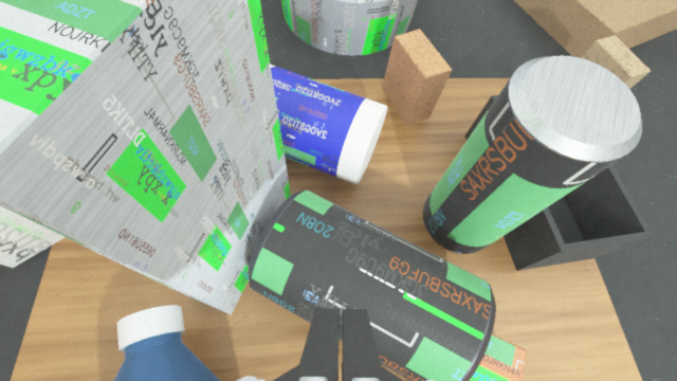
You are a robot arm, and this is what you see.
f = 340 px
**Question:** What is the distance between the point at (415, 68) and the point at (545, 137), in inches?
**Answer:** 5.5

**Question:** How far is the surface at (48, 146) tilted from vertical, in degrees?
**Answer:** 0

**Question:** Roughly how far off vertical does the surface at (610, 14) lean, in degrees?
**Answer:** 90

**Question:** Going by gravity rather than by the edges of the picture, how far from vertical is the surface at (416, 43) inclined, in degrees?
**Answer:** 90

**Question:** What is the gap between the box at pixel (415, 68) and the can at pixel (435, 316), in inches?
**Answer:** 4.3

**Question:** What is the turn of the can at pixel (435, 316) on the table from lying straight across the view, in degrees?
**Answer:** 28

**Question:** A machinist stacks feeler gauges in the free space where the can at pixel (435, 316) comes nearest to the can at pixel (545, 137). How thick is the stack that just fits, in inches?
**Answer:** 0.9

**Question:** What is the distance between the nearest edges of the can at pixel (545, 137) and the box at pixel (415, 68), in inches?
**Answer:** 2.4

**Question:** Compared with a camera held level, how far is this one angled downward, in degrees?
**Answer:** 64

